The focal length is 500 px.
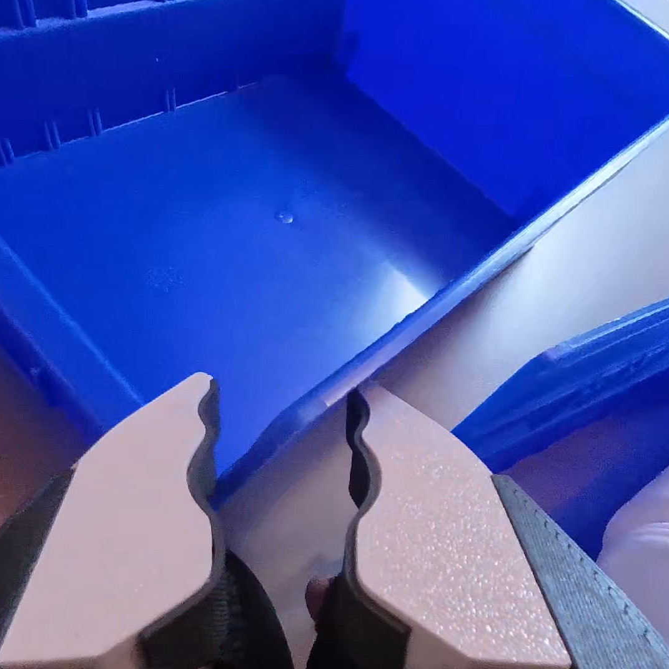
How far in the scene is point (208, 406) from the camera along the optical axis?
0.12 metres

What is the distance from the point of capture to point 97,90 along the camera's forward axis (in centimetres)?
24.5

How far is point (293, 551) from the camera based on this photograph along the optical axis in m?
0.17

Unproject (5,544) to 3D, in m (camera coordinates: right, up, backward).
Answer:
(-0.051, -0.033, -0.068)

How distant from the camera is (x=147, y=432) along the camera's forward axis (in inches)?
3.84

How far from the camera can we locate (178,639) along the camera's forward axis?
0.06 meters

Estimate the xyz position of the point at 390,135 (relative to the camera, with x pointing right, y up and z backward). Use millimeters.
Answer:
(30, 116, -341)

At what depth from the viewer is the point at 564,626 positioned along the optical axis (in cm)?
6.6

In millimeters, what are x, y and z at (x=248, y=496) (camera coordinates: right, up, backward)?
(-33, -63, -179)

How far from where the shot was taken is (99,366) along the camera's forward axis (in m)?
0.13

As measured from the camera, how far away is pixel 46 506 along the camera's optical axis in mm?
76

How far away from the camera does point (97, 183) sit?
23.9 centimetres
